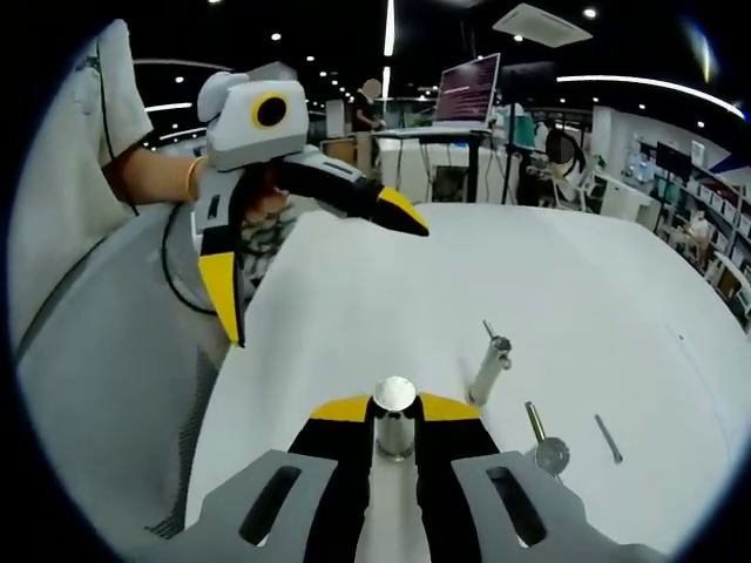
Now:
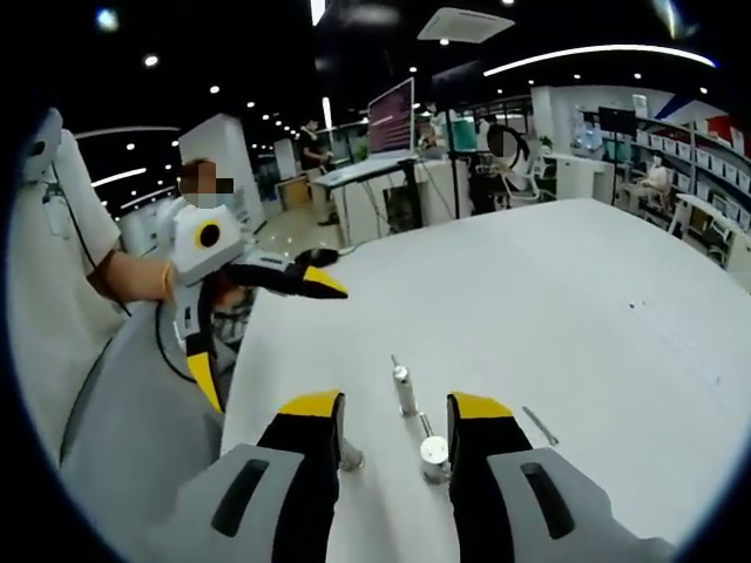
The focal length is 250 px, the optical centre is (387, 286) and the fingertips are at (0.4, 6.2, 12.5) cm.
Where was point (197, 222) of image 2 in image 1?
[259, 92]
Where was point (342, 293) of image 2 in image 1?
[421, 228]
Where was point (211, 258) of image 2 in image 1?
[264, 143]
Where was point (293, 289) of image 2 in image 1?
[359, 210]
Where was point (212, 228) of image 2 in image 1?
[277, 103]
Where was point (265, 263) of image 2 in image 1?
[330, 168]
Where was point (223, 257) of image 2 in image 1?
[278, 147]
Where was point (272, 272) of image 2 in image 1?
[338, 181]
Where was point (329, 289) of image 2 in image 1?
[407, 218]
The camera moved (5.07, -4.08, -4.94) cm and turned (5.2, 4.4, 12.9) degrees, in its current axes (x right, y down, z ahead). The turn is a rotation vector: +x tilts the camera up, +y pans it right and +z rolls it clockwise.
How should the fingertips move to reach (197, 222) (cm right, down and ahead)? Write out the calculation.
Same point in image 1: (259, 92)
Lens distortion: too large to triangulate
Depth by eye ~ 17.4 cm
Right of the camera ~ -17.4 cm
Down from the camera ~ -5.9 cm
From the fingertips = (right, down, depth) - fingertips = (-17.4, -5.9, 17.4) - (0.4, 6.2, 12.5) = (-17.8, -12.1, 4.9) cm
Between the fingers? no
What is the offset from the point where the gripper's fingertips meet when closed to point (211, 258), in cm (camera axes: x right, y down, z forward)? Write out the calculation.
Same point in image 1: (264, 143)
Lens distortion: too large to triangulate
Depth by eye ~ 19.0 cm
Right of the camera ~ -16.5 cm
Down from the camera ~ -2.6 cm
From the fingertips = (right, down, depth) - fingertips = (-16.5, -2.6, 19.0) - (0.4, 6.2, 12.5) = (-16.9, -8.8, 6.5) cm
Between the fingers? no
